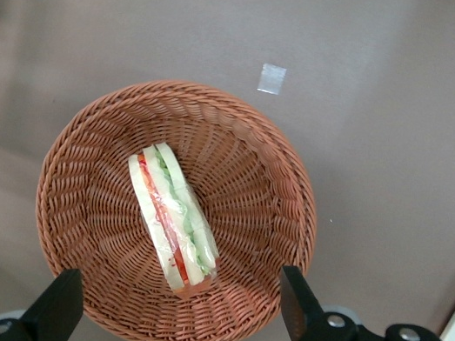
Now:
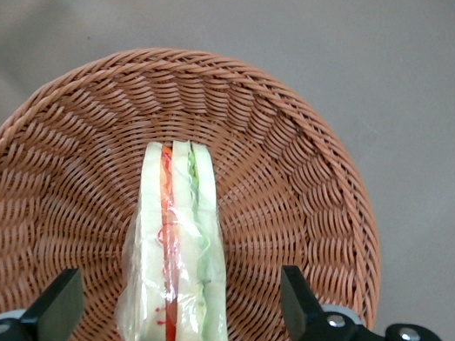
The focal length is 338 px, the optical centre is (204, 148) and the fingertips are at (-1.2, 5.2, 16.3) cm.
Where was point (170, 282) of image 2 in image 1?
[171, 241]
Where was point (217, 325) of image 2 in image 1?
[205, 253]
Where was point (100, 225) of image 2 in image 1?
[126, 204]
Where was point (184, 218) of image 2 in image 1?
[167, 200]
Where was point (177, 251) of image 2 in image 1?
[170, 222]
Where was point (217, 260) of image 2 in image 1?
[194, 216]
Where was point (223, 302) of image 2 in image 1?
[205, 239]
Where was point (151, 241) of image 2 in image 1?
[153, 224]
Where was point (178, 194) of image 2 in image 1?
[159, 186]
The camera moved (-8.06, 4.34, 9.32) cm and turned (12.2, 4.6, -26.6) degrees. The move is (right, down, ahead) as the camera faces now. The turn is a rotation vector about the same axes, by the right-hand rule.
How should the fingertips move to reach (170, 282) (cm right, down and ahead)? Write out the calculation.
In image 1: (171, 241)
Lens distortion: small
Corrected for the turn = (171, 241) rotated by (-12.2, -4.6, 26.6) degrees = (81, 289)
Shift in x = 81 − 170 = -89 px
Pixels from centre = 81 − 204 = -123 px
Depth = (focal length × move right − pixels from centre × move ahead) ÷ shift = (338 × (-8.06) − (-123) × 9.32) ÷ (-89) = (-2724.28 − (-1146.36)) ÷ (-89) = -1577.92 ÷ (-89) = 17.7 cm
Right of the camera = (x − centre x) × depth ÷ focal length = (170 − 204) × 17.7 ÷ 338 = -1.8 cm
Down from the camera = (y − centre y) × depth ÷ focal length = (282 − 148) × 17.7 ÷ 338 = 7.0 cm
Offset = (right, down, depth) − fingertips = (-1.8, 7.0, 17.7) − (-1.2, 5.2, 16.3) = (-0.6, 1.8, 1.4) cm
Is that point where the fingertips would close? no
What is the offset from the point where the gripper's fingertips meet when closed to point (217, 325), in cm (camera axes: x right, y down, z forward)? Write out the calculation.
In image 1: (205, 253)
Lens distortion: small
Corrected for the turn = (205, 253) rotated by (-12.2, -4.6, 26.6) degrees = (108, 319)
Shift in x = 108 − 217 = -109 px
Pixels from centre = 108 − 204 = -96 px
Depth = (focal length × move right − pixels from centre × move ahead) ÷ shift = (338 × (-8.06) − (-96) × 9.32) ÷ (-109) = (-2724.28 − (-894.72)) ÷ (-109) = -1829.56 ÷ (-109) = 16.8 cm
Right of the camera = (x − centre x) × depth ÷ focal length = (217 − 204) × 16.8 ÷ 338 = 0.6 cm
Down from the camera = (y − centre y) × depth ÷ focal length = (325 − 148) × 16.8 ÷ 338 = 8.8 cm
Offset = (right, down, depth) − fingertips = (0.6, 8.8, 16.8) − (-1.2, 5.2, 16.3) = (1.8, 3.6, 0.5) cm
Is that point where the fingertips would close? no
